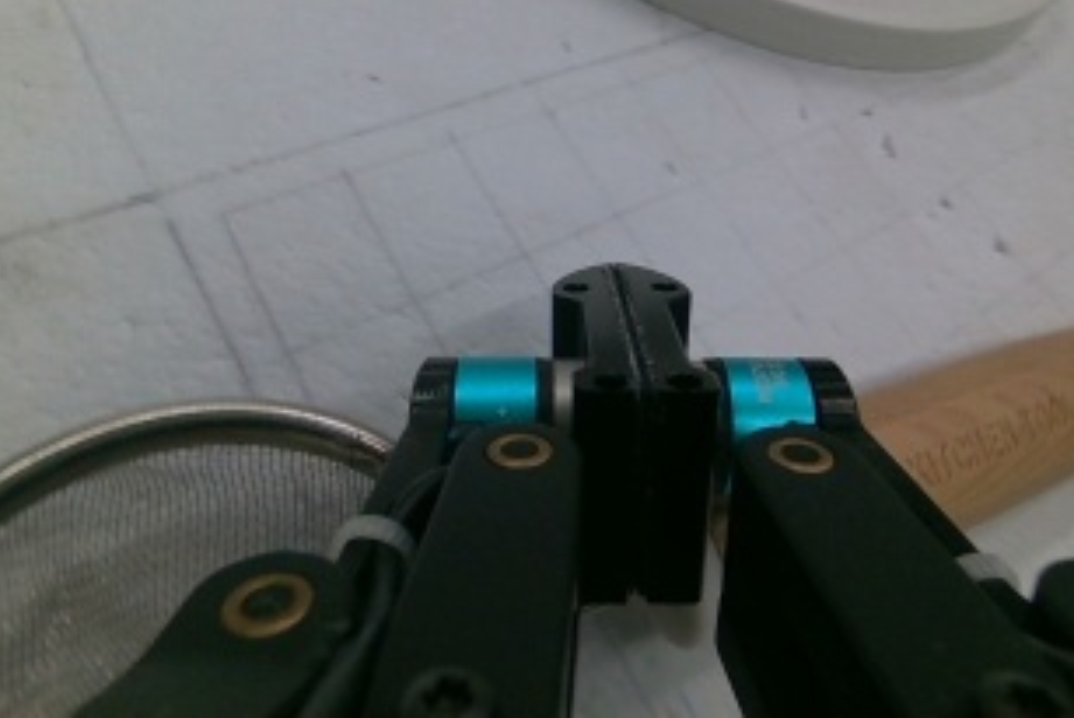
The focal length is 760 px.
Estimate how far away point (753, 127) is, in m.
0.152
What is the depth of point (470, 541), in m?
0.059
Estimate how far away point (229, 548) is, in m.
0.092
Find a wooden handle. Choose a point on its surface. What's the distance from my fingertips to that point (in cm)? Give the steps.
Where the fingertips would meet: pixel (607, 348), depth ≈ 11.4 cm
Wooden handle: pixel (1012, 415), depth ≈ 10.6 cm
Ahead = object depth - fingertip depth = 10.6 - 11.4 = -0.8 cm
Right of the fingertips ≈ 5.7 cm
Down from the fingertips ≈ 0.9 cm
Straight-line distance = √(ahead² + right² + down²) = √((-0.8)² + 5.7² + 0.9²) = 5.8 cm
